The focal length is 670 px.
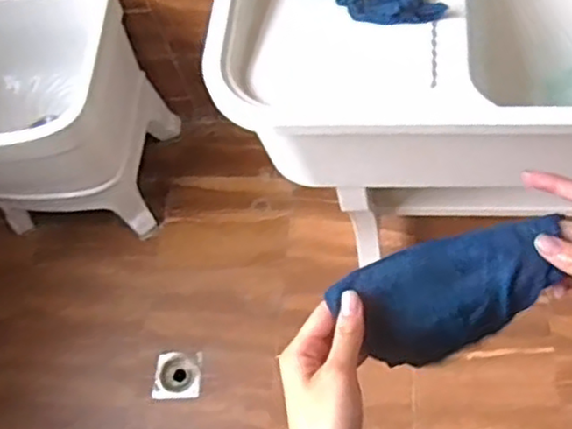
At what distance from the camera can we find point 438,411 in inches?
55.26

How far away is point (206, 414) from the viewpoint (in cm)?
146.6

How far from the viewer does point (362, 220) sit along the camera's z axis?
129.0 centimetres

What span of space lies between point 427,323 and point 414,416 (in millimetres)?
1045

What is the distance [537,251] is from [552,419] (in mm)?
1106

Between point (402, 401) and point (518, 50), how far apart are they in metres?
0.771

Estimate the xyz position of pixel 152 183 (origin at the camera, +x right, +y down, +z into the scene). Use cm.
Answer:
(-32.0, -7.8, 175.3)

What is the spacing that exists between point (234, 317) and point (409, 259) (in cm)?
118.2

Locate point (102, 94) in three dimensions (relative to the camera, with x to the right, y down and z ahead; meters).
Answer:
(-0.352, -0.240, 1.408)

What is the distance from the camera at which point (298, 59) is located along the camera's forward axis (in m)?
0.918

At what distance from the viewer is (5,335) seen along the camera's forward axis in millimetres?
1727

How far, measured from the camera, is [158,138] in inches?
71.81

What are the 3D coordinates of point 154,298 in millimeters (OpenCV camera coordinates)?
(-300, 199, 1677)

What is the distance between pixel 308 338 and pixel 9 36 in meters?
1.307

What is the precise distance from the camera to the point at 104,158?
1482mm

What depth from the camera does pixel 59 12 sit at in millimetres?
1484

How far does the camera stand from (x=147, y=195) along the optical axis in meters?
1.719
